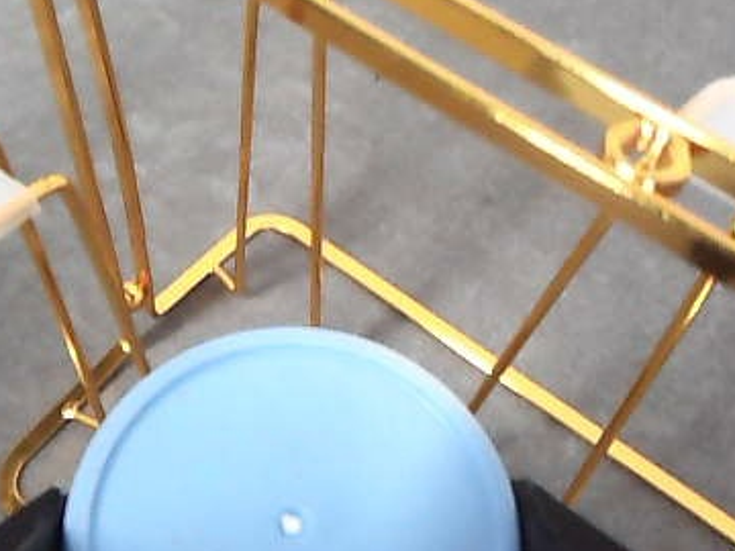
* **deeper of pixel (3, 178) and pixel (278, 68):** pixel (278, 68)
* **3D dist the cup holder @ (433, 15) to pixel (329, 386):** 0.052m
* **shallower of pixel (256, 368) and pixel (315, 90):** pixel (256, 368)
